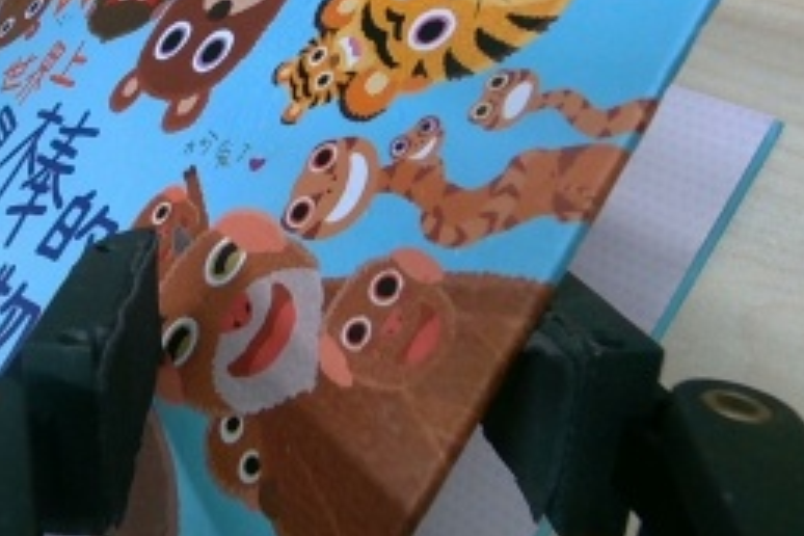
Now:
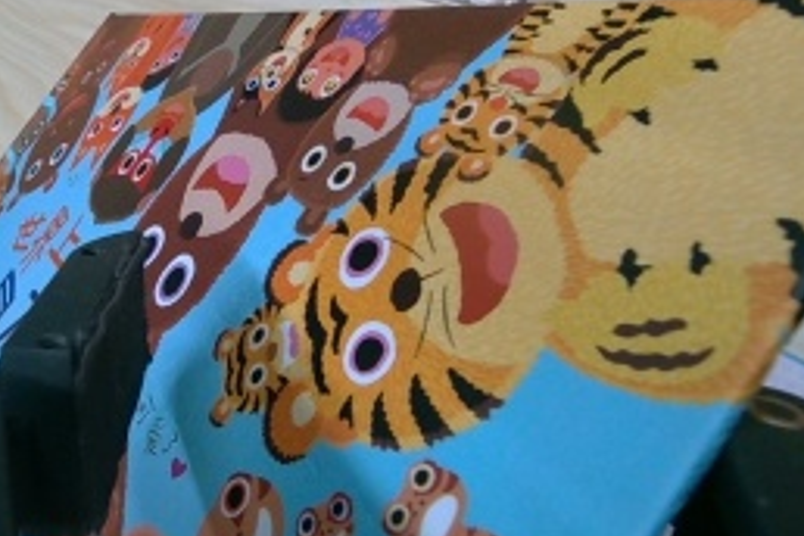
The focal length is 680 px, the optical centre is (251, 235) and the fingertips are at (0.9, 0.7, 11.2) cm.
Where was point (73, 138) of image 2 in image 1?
out of view
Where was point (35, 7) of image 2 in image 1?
out of view
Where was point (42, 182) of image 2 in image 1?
[20, 33]
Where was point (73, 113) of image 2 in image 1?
out of view
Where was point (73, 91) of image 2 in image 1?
out of view
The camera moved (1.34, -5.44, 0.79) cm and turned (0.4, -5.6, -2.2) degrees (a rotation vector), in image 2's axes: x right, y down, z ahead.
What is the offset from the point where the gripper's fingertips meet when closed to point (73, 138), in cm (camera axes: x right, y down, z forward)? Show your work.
In image 1: out of view, so can't triangulate
Depth ≈ 22.9 cm
Right of the camera = (x − centre x) × depth / focal length = (73 − 251) × 22.9 / 680 = -6.0 cm
Down from the camera = (y − centre y) × depth / focal length = (138 − 235) × 22.9 / 680 = -3.3 cm
From the fingertips = (right, down, depth) − fingertips = (-6.0, -3.3, 22.9) − (0.9, 0.7, 11.2) = (-6.9, -4.0, 11.7) cm
Between the fingers? no
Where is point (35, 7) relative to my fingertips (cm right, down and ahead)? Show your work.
In image 1: out of view, so can't triangulate
Depth ≈ 31.8 cm
Right of the camera = (x − centre x) × depth / focal length = (35 − 251) × 31.8 / 680 = -10.1 cm
Down from the camera = (y − centre y) × depth / focal length = (7 − 235) × 31.8 / 680 = -10.7 cm
From the fingertips = (right, down, depth) − fingertips = (-10.1, -10.7, 31.8) − (0.9, 0.7, 11.2) = (-11.0, -11.4, 20.6) cm
Between the fingers? no
